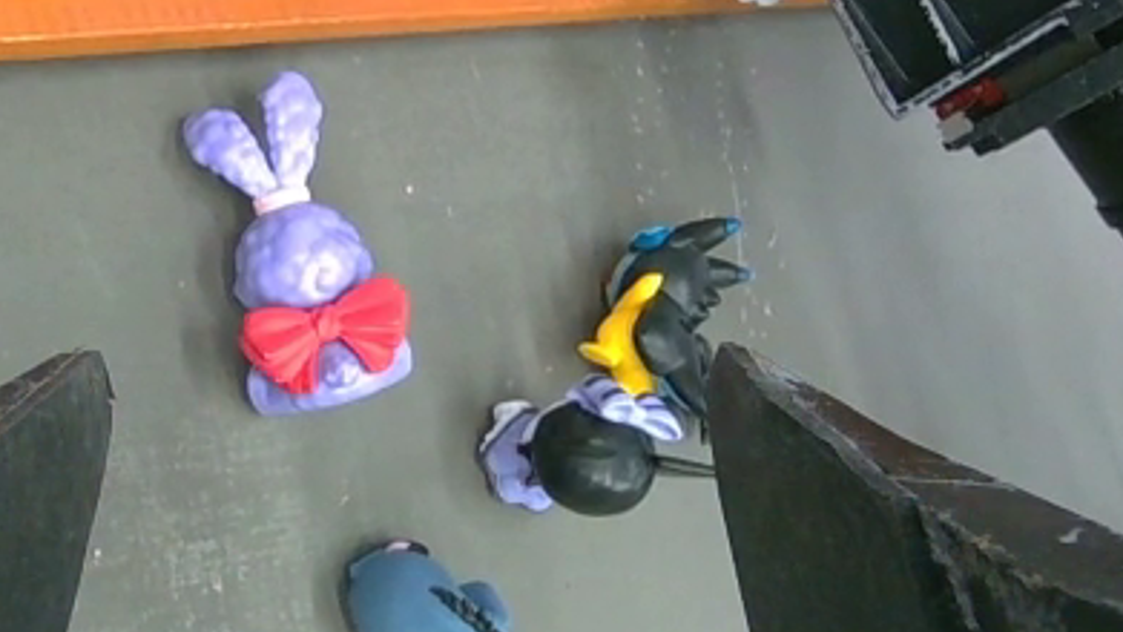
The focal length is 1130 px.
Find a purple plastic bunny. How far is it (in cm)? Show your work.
Position in the image: (328, 320)
Opposite edges: (264, 95), (342, 404)
Span in the image = √((342 - 264)² + (404 - 95)²) = 319 px
Real span ≈ 8.6 cm
Distance = focal length · real span / span in the image = 1130 · 8.6 / 319 = 30.5 cm
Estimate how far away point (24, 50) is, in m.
0.270
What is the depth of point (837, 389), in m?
0.433
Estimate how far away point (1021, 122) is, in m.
0.320
